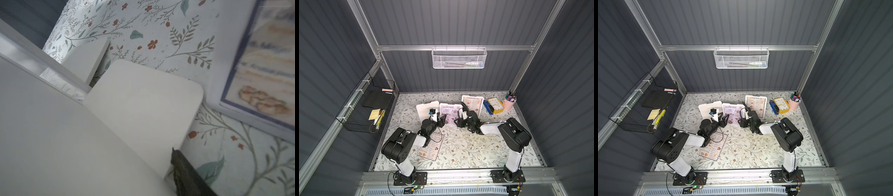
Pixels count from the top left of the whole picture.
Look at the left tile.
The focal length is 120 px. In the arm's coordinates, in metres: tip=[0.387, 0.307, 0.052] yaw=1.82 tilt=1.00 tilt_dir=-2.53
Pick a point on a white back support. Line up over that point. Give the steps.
White back support: pixel (142, 104)
Where the gripper would land: (159, 154)
Offset right in the image ≈ -0.022 m
Offset up in the image ≈ 0.056 m
Image right, in the arm's axes = (cos(yaw), sin(yaw)) = (cos(1.82), sin(1.82)) = (-0.247, 0.969)
Image up, in the arm's axes = (-sin(yaw), cos(yaw)) = (-0.969, -0.247)
Move = offset right × image right + offset up × image up = -0.022 × (-0.247, 0.969) + 0.056 × (-0.969, -0.247) = (-0.049, -0.035) m
Target = tip + move = (0.387, 0.307) + (-0.049, -0.035) = (0.338, 0.272) m
Length of the move = √((-0.049)² + (-0.035)²) = 0.060 m
Lined up to begin with (within 0.02 m)? 0.060 ≥ 0.02, so no
